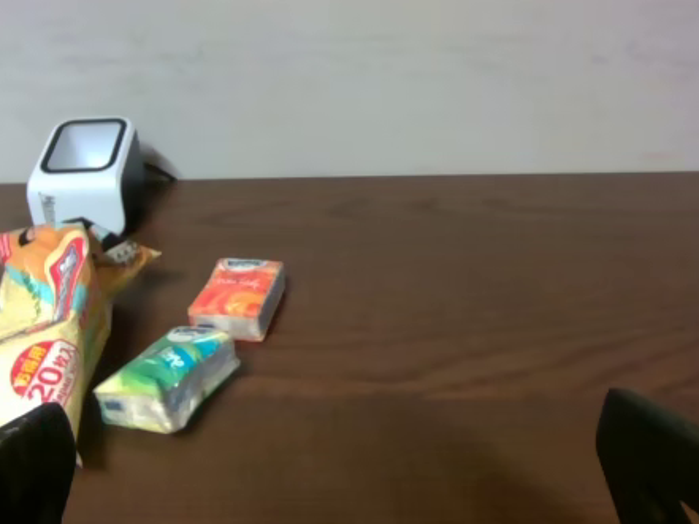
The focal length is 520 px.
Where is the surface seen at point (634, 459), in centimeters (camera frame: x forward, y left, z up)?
(8.7, -4.7, -3.3)

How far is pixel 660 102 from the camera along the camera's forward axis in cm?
59.0

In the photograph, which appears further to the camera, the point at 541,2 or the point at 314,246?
the point at 541,2

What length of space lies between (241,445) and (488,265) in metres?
0.264

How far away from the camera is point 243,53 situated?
54.3cm

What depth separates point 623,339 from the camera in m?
0.372

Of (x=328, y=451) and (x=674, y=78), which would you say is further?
(x=674, y=78)

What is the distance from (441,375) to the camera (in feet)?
1.116

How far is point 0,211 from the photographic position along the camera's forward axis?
0.548m

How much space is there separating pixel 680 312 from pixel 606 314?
57 millimetres

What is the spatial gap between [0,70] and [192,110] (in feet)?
0.691

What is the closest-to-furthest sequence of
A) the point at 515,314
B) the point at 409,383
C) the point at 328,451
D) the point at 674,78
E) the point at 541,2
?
the point at 328,451, the point at 409,383, the point at 515,314, the point at 541,2, the point at 674,78

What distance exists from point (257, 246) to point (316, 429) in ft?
0.733

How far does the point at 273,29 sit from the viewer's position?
20.95 inches

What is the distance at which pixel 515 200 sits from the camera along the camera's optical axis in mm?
566

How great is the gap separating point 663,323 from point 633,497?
0.352 m

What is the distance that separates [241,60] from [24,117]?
10.31 inches

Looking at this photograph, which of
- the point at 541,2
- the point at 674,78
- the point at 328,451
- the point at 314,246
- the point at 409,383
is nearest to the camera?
the point at 328,451

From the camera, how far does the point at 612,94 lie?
584 mm

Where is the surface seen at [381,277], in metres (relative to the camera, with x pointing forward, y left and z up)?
(0.435, -0.026, -0.013)

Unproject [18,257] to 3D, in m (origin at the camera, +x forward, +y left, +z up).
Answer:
(0.355, 0.237, 0.003)

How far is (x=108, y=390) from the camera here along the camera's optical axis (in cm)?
28.5

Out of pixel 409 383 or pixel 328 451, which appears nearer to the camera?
pixel 328 451
